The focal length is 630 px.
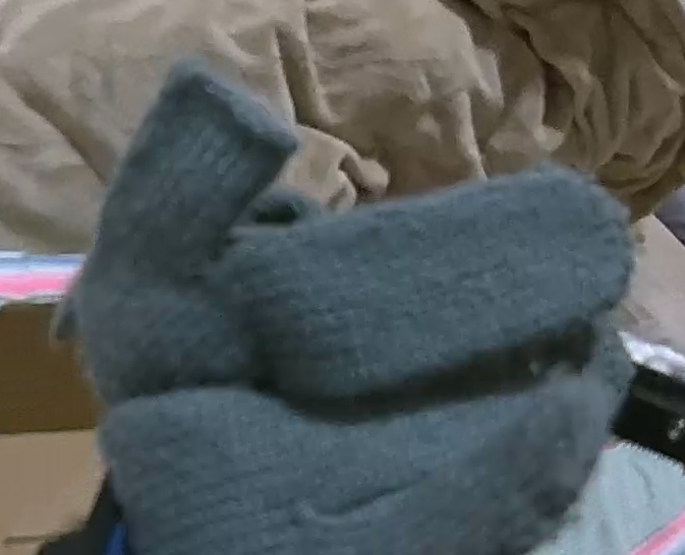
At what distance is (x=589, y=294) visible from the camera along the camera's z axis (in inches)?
3.75

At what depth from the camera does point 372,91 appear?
409 mm

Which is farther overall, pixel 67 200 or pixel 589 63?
pixel 589 63

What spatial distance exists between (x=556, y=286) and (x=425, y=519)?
1.63 inches

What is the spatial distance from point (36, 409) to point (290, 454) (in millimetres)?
194

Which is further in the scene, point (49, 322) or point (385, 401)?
point (49, 322)

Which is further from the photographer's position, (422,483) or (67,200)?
(67,200)

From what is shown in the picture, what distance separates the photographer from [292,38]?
374 mm

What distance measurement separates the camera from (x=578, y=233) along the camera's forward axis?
0.10 meters

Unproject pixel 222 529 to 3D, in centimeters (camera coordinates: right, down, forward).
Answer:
(-1.7, 3.7, 8.5)

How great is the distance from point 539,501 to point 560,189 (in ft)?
0.16

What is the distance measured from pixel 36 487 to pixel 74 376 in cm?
5.0

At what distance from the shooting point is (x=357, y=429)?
90mm

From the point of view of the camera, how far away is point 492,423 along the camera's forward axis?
0.09 m

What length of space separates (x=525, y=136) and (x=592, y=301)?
40.6cm

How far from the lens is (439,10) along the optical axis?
43.1cm

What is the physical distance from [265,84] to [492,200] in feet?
0.97

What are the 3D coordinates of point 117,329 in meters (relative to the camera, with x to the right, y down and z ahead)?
(-0.035, 0.008, 0.093)

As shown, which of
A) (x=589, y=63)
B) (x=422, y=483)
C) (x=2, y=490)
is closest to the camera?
(x=422, y=483)

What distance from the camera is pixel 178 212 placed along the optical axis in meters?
0.09

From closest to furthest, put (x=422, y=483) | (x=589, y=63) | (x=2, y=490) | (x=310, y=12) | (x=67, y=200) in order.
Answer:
(x=422, y=483) < (x=2, y=490) < (x=67, y=200) < (x=310, y=12) < (x=589, y=63)

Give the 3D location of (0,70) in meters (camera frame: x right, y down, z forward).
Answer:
(-0.194, -0.128, 0.315)

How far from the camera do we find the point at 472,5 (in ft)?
1.47
